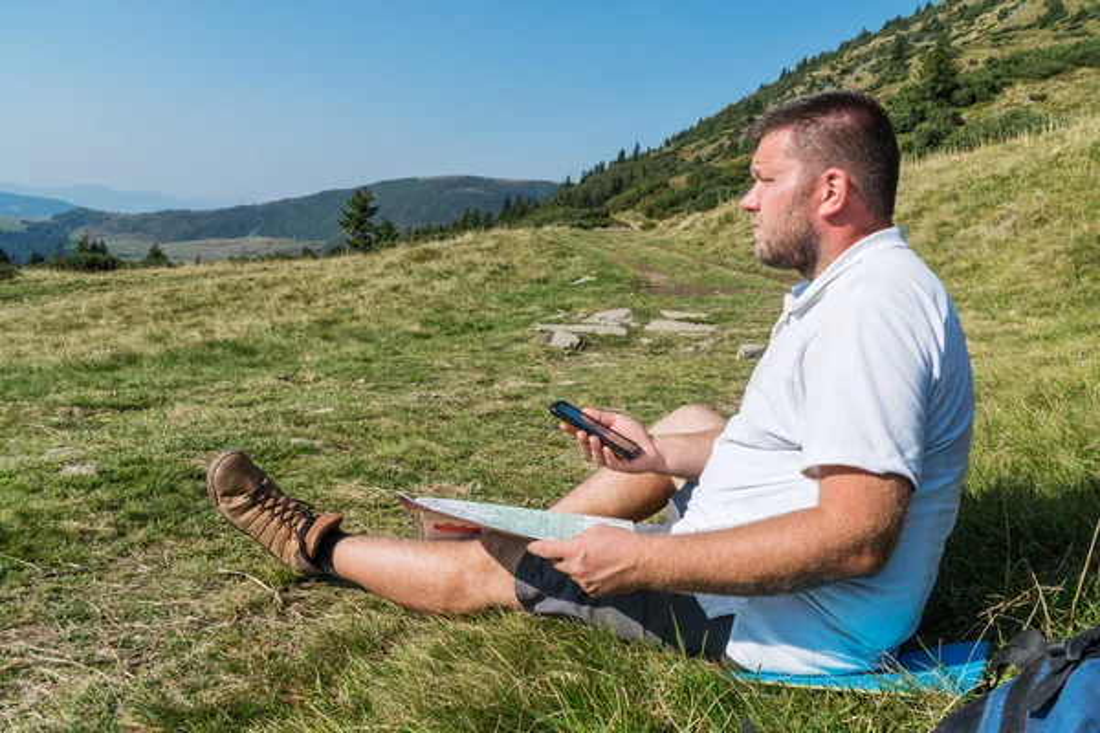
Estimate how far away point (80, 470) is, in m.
4.199
